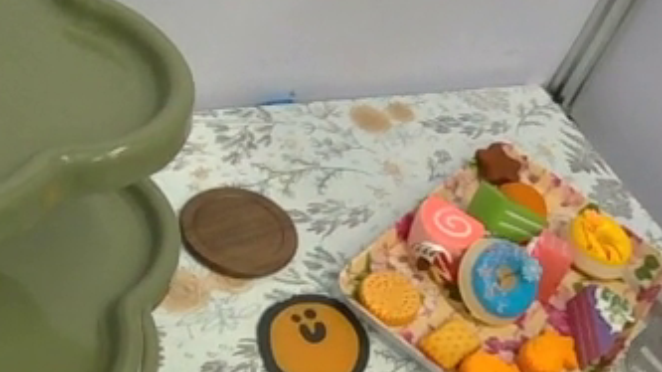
Question: In a mirrored copy of this image, which would be further right, the blue doughnut or the pastry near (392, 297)?
Answer: the pastry

Question: To swap the blue doughnut and the pastry, which way should someone at the camera slide the pastry, right or left?
Answer: right

